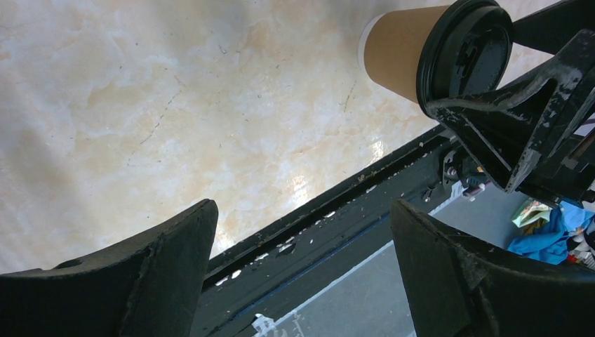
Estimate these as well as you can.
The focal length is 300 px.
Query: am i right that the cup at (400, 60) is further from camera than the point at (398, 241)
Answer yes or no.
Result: yes
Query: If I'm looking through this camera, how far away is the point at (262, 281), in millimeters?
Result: around 353 millimeters
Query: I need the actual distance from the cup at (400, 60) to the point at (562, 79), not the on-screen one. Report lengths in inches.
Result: around 5.1 inches
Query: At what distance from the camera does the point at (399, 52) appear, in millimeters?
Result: around 235 millimeters
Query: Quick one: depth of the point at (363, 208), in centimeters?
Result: around 39.1 centimeters
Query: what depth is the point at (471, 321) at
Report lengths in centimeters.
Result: around 7.7 centimeters
